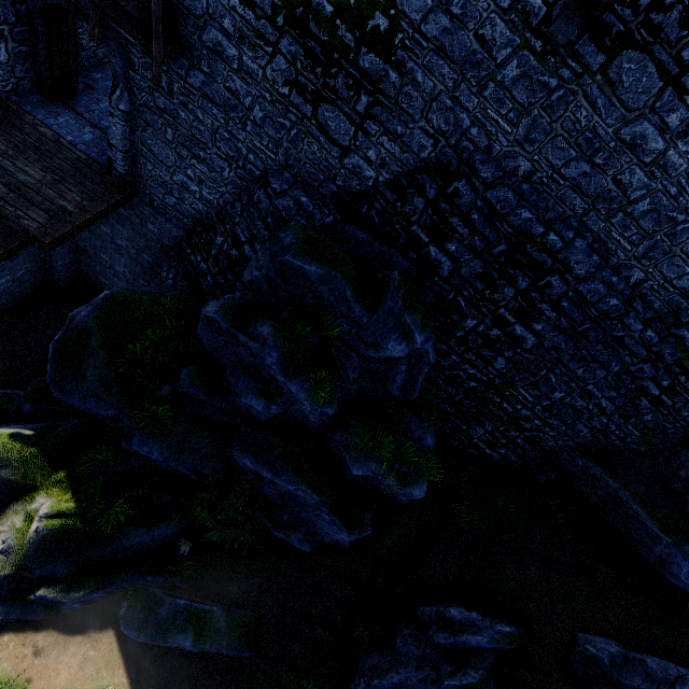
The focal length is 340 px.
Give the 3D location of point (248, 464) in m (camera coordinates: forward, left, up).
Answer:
(8.76, 2.45, -3.05)

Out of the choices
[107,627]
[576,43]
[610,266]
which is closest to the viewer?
[576,43]

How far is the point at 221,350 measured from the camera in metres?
8.56

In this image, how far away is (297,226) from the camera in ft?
24.1

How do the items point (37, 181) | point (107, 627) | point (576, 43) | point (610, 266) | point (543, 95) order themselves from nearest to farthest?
1. point (576, 43)
2. point (543, 95)
3. point (610, 266)
4. point (37, 181)
5. point (107, 627)

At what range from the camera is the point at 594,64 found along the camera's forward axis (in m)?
5.36

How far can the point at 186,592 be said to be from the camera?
386 inches

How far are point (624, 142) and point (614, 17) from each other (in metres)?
1.81

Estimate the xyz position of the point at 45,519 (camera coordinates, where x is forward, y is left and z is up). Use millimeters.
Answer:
(8273, 7175, -4201)

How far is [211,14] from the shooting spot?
6457mm

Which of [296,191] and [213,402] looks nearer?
[296,191]

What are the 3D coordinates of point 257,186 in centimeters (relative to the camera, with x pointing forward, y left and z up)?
(862, 217, 395)

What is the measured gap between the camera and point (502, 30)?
17.8ft

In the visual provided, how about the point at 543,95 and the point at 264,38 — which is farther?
the point at 264,38

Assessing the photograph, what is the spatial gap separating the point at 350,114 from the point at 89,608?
14.0 meters

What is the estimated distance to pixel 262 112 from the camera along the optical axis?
24.3ft

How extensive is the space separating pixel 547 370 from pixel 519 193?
4.88 metres

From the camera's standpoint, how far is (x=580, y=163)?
20.7ft

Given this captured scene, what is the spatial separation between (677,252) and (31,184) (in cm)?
1451

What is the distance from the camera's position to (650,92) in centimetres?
538

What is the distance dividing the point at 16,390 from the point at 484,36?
15.0m

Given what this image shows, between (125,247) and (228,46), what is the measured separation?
7.76 meters

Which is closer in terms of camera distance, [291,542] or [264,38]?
[264,38]
